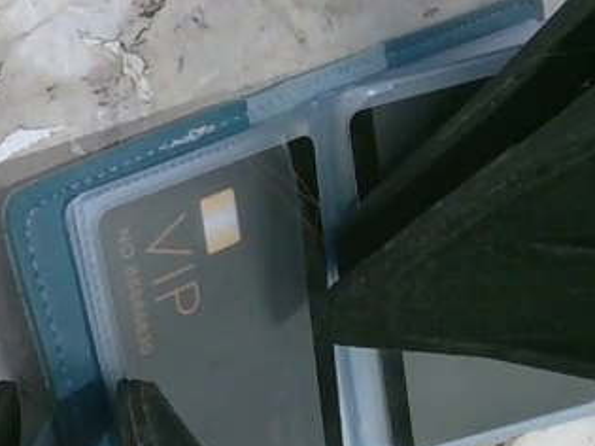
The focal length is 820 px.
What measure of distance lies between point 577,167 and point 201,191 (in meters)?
0.06

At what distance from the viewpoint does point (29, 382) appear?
5.70 inches

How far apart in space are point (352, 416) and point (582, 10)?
94mm

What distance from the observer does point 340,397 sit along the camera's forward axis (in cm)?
18.9

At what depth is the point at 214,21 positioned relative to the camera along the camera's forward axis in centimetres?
16.4

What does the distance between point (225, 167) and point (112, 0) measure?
3.7cm

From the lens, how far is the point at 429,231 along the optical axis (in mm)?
151

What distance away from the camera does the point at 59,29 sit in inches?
5.54

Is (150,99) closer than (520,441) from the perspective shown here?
Yes

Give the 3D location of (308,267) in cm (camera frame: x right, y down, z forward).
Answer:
(0.2, 1.0, 17.8)

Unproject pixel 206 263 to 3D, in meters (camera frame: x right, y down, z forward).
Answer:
(-0.018, 0.008, 0.159)

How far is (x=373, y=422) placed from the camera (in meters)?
0.20

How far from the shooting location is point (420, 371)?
19.9 centimetres

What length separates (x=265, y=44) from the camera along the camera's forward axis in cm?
17.3

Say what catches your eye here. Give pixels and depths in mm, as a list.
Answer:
- grey VIP credit card (223,324): 164 mm

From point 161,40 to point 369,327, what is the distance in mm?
67

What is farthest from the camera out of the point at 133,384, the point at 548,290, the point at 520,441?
the point at 520,441

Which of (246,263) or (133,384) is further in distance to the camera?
(246,263)
